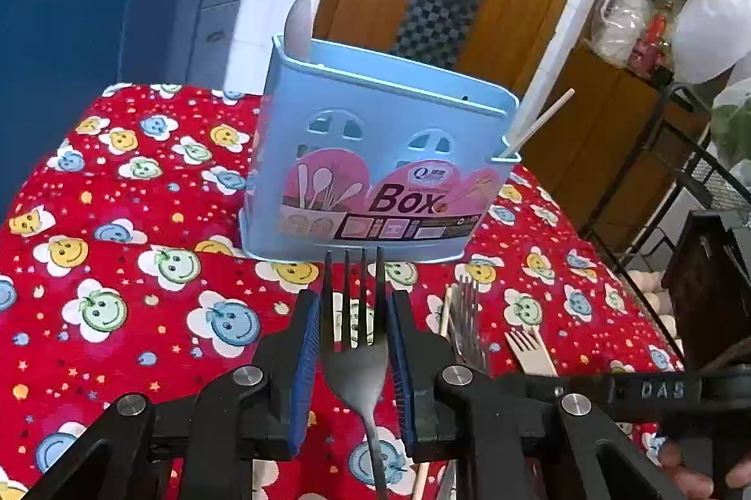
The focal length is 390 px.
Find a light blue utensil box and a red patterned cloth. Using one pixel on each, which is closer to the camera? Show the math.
Light blue utensil box: at (376, 149), depth ≈ 22.4 cm
Red patterned cloth: at (107, 271), depth ≈ 19.4 cm
Depths: 19.4 < 22.4
Answer: red patterned cloth
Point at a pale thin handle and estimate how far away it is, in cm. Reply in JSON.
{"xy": [422, 472], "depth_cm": 15.8}
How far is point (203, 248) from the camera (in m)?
0.253
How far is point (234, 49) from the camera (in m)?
1.400
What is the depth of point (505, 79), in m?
1.405
